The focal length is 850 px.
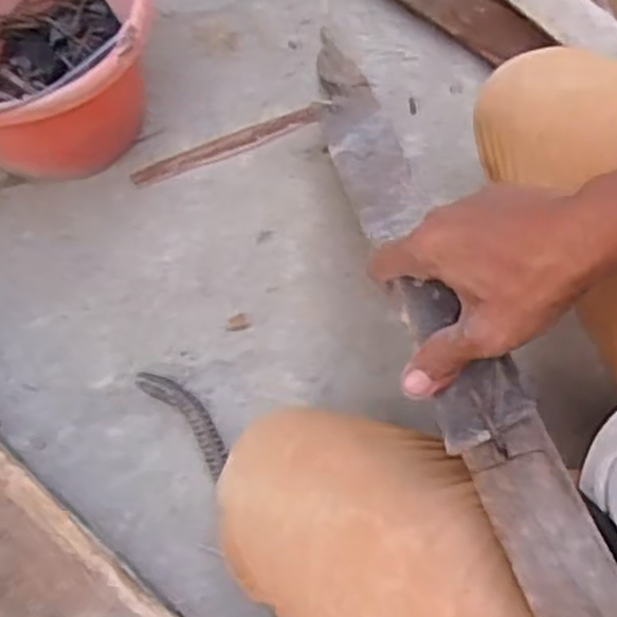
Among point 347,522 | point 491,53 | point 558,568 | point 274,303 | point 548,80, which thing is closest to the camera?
point 558,568

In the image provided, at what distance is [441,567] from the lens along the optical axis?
0.470 meters

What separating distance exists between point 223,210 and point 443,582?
479 millimetres

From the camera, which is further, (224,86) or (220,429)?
(224,86)

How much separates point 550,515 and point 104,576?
0.359m

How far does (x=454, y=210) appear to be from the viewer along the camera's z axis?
1.511 ft

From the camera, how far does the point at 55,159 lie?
0.859m

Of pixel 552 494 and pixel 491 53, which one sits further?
pixel 491 53

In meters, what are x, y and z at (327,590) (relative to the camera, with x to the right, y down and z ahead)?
(0.012, 0.170, 0.503)

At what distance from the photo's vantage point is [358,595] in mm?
485

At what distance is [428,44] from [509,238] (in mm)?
542

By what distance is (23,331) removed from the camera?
803 mm

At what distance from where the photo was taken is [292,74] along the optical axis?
2.955 ft

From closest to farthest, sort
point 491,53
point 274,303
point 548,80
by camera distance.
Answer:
point 548,80
point 274,303
point 491,53

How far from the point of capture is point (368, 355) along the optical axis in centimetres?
77.2

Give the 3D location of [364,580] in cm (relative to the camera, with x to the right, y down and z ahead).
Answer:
(3.3, 16.0, 48.8)

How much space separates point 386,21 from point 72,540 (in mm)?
617

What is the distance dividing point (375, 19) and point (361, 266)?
0.979 ft

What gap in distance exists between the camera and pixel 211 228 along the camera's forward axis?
837 millimetres

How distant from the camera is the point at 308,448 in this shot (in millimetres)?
581

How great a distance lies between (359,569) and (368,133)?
15.12 inches

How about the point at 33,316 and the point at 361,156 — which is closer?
the point at 361,156

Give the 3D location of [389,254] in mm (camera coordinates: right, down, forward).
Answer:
(46, -30, 469)
